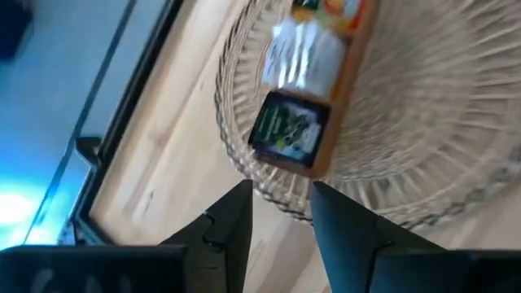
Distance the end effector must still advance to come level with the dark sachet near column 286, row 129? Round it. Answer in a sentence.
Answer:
Counting only the direction the gripper points, the dark sachet near column 286, row 129 is ahead of the jaw tips by 0.18m.
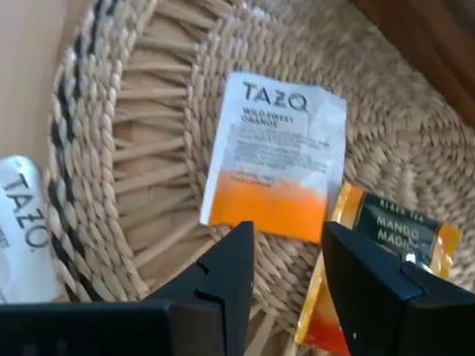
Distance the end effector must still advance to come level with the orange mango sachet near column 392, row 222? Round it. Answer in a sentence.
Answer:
Counting only the direction the gripper points, the orange mango sachet near column 392, row 222 is ahead of the jaw tips by 0.04m.
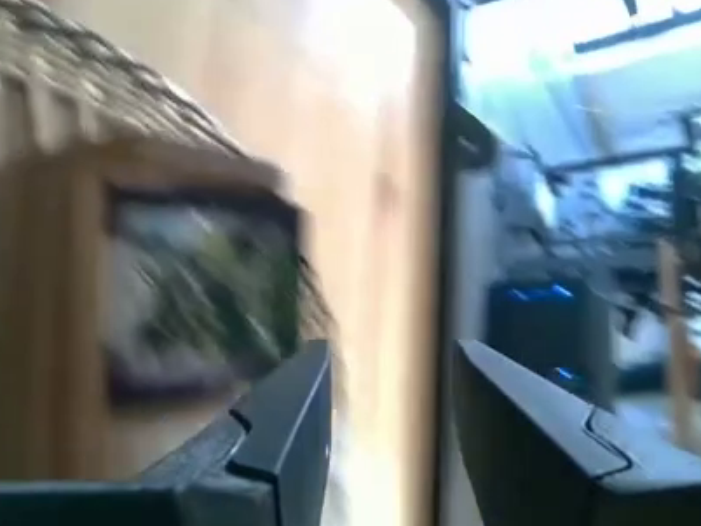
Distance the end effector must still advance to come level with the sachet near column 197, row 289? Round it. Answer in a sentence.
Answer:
Counting only the direction the gripper points, the sachet near column 197, row 289 is ahead of the jaw tips by 0.07m.
